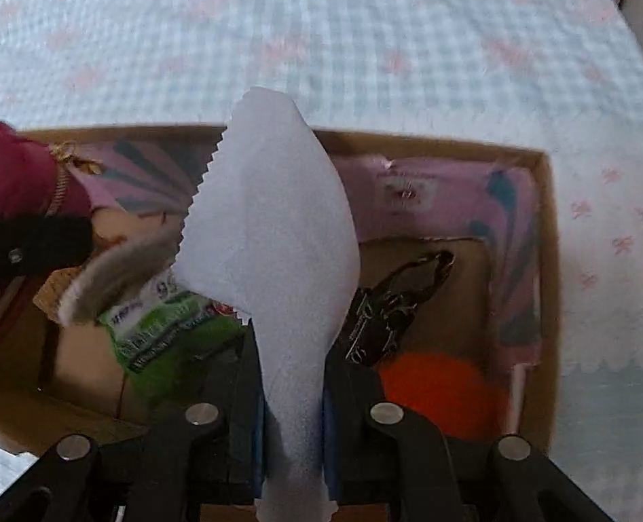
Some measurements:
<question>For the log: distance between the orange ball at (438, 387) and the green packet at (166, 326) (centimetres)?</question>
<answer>13.5</answer>
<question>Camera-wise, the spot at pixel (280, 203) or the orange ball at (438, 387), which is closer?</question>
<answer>spot at pixel (280, 203)</answer>
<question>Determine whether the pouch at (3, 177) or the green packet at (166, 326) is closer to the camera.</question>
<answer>pouch</answer>
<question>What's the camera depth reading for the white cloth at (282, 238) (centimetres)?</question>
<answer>10.1</answer>
